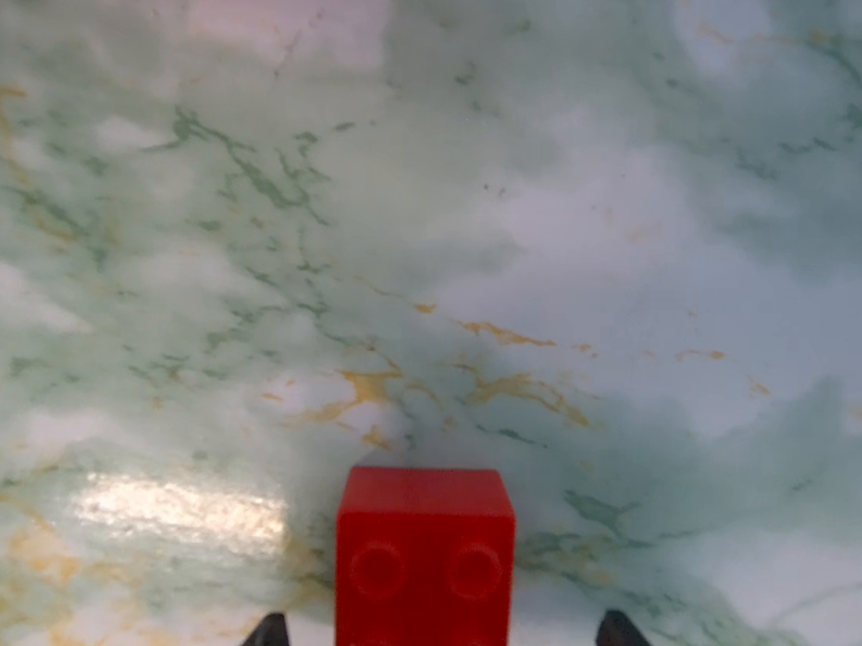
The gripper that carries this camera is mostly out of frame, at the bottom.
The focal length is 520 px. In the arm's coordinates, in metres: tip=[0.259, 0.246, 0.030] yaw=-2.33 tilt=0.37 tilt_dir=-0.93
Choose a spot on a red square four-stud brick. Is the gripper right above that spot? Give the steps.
Red square four-stud brick: at (422, 575)
Going straight down, the gripper lands at: (433, 643)
Error right in the picture ≈ -0.002 m
Error up in the picture ≈ 0.014 m
Picture right, in the arm's axes = (cos(yaw), sin(yaw)) = (cos(-2.33), sin(-2.33)) = (-0.688, -0.725)
Picture up, in the arm's axes = (-sin(yaw), cos(yaw)) = (0.725, -0.688)
Move = error right * picture right + error up * picture up = -0.002 * (-0.688, -0.725) + 0.014 * (0.725, -0.688) = (0.012, -0.008) m
Target = tip + move = (0.259, 0.246) + (0.012, -0.008) = (0.271, 0.238) m
Length of the move = sqrt(0.012^2 + (-0.008)^2) = 0.014 m
Lined up (within 0.02 m)? 0.014 < 0.02, so yes
